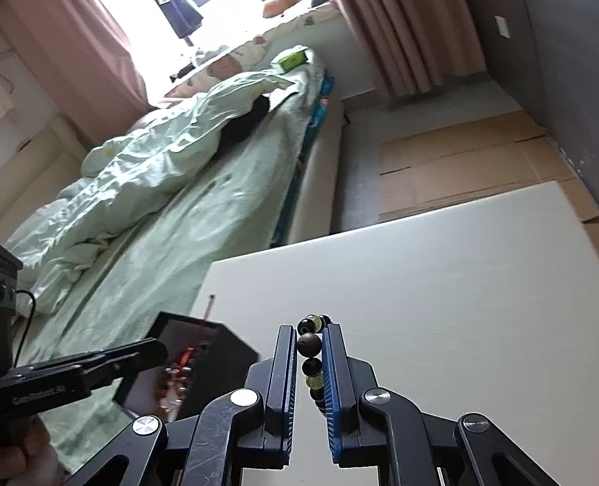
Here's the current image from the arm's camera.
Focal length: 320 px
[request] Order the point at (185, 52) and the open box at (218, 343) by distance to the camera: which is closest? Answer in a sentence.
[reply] In this photo, of the point at (185, 52) and the open box at (218, 343), the one closer to the camera is the open box at (218, 343).
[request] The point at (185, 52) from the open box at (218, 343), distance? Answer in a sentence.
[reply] The point at (185, 52) and the open box at (218, 343) are 2819 millimetres apart.
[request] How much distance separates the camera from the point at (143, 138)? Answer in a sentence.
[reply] The point at (143, 138) sits 1173 millimetres from the camera.
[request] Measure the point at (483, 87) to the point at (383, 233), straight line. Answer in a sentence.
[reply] The 3D distance between the point at (483, 87) and the point at (383, 233) comes to 1477 millimetres.
